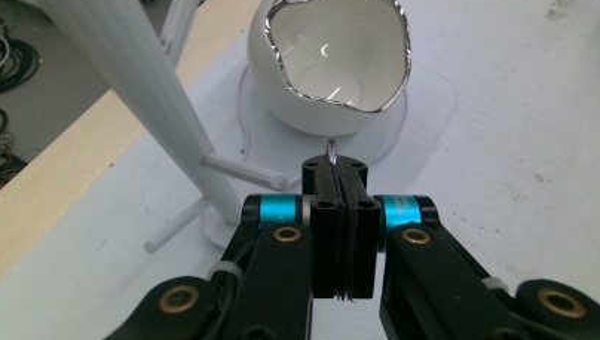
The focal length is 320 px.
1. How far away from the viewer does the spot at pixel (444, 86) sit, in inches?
Around 13.5 in.
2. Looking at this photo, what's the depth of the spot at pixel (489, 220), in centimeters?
29.0 cm or so.
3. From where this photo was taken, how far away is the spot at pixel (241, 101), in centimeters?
Approximately 31.2 cm.
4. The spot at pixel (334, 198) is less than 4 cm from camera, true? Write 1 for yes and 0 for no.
0
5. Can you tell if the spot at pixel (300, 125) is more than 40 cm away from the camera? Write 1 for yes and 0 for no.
0
